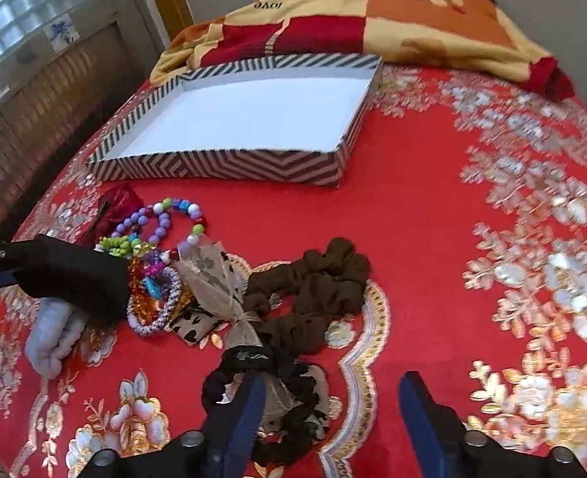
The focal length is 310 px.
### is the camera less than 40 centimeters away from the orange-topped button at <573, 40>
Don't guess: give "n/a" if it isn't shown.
n/a

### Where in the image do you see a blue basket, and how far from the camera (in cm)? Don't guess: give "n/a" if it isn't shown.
n/a

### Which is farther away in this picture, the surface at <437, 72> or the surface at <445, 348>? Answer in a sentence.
Between the surface at <445, 348> and the surface at <437, 72>, the one that lies farther from the camera is the surface at <437, 72>.

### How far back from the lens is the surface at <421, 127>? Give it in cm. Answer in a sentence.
The distance between the lens and the surface at <421, 127> is 28.6 centimeters.

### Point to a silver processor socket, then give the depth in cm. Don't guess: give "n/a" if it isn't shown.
n/a

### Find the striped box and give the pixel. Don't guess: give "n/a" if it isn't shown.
<221, 166>

